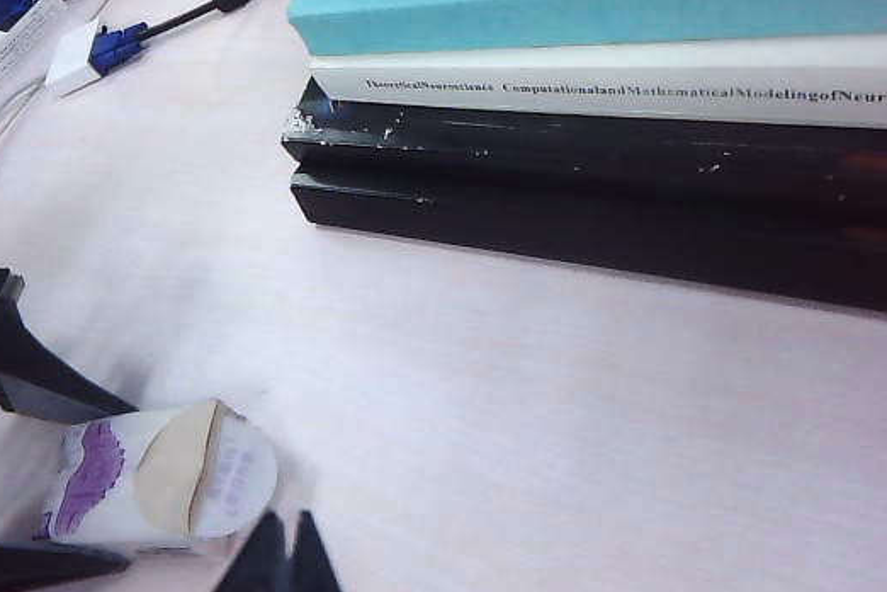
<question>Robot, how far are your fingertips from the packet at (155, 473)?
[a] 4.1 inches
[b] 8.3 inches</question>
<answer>[b]</answer>
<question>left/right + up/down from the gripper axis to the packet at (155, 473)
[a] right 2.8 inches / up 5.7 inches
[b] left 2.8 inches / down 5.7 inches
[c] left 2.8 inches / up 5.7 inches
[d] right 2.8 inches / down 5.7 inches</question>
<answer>[b]</answer>
